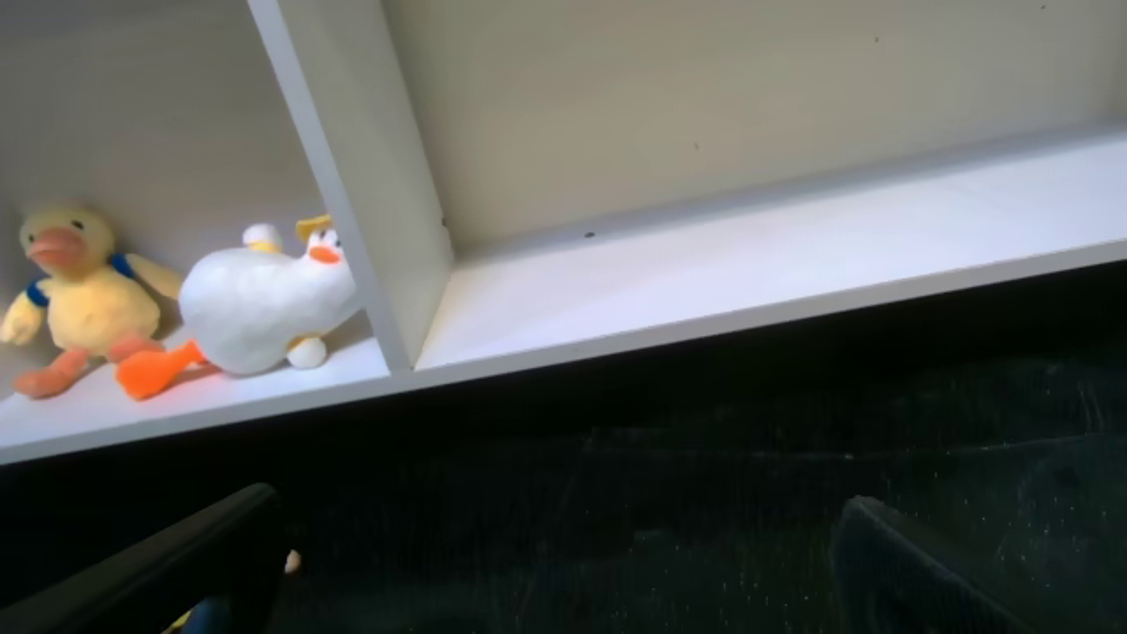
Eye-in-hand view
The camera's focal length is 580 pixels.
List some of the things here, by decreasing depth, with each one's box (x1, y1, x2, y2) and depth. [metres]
- yellow plush duck: [0, 206, 183, 398]; 0.402 m
- white plush duck: [118, 217, 359, 400]; 0.333 m

